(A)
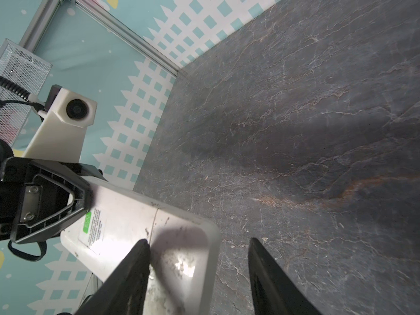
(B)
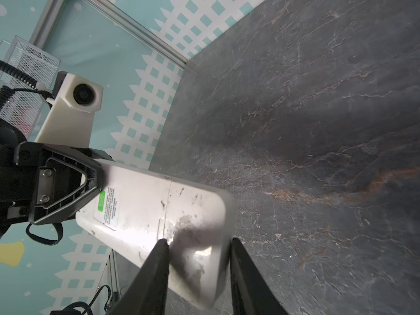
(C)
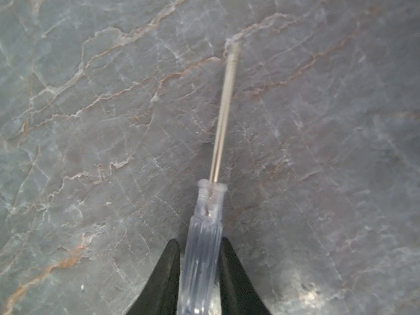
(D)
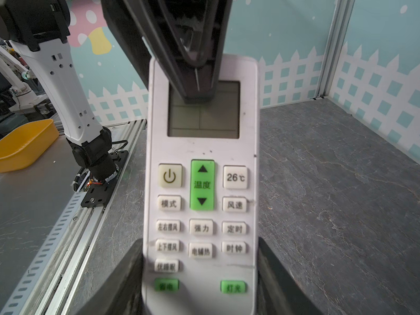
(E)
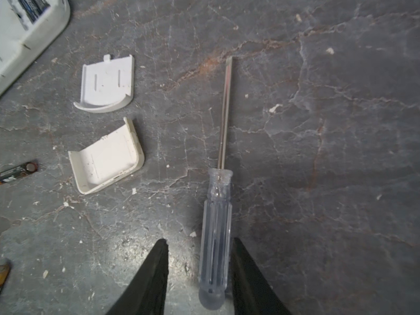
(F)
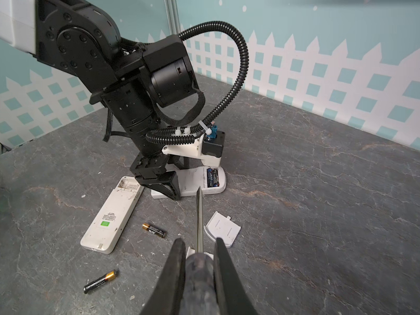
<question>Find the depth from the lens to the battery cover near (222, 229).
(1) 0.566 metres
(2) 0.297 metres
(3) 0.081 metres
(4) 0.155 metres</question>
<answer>2</answer>
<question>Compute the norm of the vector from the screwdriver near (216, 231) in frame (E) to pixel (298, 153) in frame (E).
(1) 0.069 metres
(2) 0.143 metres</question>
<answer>1</answer>
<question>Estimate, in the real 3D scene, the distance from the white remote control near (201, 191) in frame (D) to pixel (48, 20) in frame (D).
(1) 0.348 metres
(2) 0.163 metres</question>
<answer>1</answer>
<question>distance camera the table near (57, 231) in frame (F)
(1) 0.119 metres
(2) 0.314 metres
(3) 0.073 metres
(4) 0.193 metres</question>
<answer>2</answer>
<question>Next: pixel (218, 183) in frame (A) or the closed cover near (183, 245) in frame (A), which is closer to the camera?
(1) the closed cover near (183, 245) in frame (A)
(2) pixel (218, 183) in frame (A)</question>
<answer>1</answer>
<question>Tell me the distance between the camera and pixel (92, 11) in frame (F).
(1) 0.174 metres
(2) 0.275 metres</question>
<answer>1</answer>
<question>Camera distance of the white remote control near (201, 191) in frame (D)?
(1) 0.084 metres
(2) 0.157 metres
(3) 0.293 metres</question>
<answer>1</answer>
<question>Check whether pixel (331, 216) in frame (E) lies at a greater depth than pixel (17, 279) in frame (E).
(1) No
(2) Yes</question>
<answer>1</answer>
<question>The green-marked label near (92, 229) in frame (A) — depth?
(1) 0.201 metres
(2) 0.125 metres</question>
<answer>2</answer>
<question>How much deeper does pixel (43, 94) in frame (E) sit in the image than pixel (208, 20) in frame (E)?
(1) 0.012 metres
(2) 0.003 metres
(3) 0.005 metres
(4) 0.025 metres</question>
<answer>4</answer>
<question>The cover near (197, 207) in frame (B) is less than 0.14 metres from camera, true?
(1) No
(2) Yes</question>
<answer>2</answer>
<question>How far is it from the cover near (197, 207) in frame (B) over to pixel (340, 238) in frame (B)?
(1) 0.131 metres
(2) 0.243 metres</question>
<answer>1</answer>
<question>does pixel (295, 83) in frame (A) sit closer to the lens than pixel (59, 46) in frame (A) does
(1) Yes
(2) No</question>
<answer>1</answer>
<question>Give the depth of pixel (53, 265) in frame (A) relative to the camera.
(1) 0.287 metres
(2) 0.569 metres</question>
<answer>2</answer>
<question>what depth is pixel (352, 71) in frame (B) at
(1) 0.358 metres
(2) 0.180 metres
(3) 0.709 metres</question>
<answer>2</answer>
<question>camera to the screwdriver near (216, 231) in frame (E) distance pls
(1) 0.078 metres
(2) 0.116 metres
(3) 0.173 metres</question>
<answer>2</answer>
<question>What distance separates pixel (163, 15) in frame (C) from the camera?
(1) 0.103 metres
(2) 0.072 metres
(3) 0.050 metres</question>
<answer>1</answer>
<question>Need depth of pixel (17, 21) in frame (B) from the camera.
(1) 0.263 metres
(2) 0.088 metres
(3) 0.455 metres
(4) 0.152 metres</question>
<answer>3</answer>
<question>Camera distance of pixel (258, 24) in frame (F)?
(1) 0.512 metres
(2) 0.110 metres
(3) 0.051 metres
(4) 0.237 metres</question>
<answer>1</answer>
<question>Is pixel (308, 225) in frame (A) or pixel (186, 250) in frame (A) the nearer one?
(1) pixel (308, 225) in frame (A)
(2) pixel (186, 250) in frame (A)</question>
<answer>2</answer>
